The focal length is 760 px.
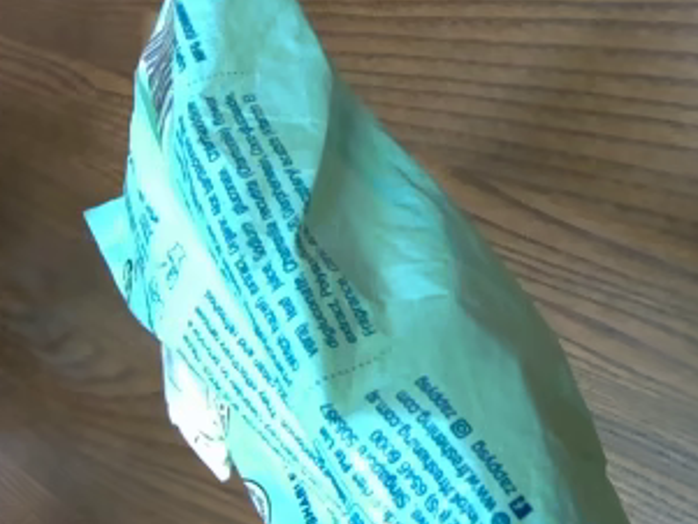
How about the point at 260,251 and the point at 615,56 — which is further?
the point at 615,56

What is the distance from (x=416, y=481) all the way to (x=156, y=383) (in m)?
0.377

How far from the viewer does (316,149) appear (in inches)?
3.76

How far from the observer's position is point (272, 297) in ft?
0.296

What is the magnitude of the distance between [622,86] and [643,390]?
0.109m

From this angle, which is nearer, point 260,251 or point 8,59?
point 260,251

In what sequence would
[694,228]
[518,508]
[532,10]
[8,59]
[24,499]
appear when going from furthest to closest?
[24,499] → [8,59] → [532,10] → [694,228] → [518,508]

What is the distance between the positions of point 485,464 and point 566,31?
0.735 ft

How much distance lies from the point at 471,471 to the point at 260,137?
0.048 metres

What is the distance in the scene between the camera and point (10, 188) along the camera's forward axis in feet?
1.647

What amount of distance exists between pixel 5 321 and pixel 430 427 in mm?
505

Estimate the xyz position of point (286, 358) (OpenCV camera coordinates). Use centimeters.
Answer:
(-0.7, 1.1, 8.8)

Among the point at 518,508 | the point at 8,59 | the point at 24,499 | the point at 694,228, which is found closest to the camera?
the point at 518,508

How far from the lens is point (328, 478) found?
0.275ft

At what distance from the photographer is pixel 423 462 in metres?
0.079

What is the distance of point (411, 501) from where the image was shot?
0.078 m

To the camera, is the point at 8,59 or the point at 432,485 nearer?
the point at 432,485

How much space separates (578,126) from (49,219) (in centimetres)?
34.0

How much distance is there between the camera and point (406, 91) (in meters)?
0.310

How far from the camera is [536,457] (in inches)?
3.07

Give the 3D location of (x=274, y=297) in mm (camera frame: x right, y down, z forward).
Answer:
(-8, 4, 90)

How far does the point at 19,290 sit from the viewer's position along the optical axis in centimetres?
51.2

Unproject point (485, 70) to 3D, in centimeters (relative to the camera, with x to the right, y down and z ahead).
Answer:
(5.3, -7.3, 28.7)
